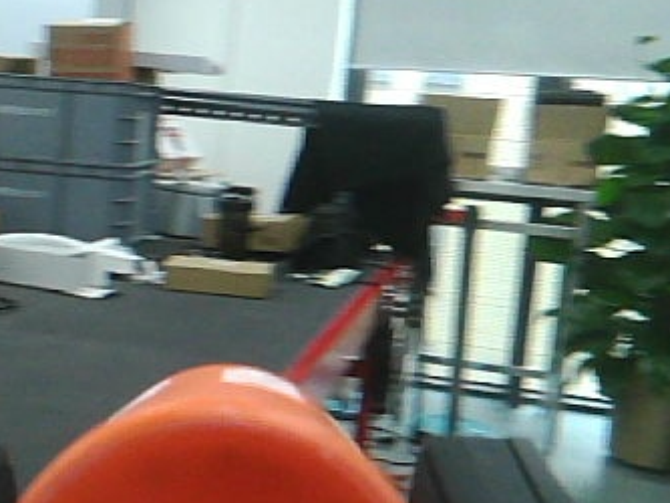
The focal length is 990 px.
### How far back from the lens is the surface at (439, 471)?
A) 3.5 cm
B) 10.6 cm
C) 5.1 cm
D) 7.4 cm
B

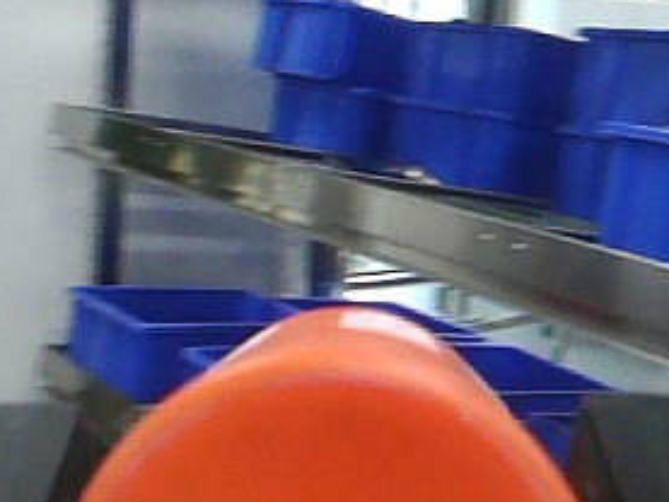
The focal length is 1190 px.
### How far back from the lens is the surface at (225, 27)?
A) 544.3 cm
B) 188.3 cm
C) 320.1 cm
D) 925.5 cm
C

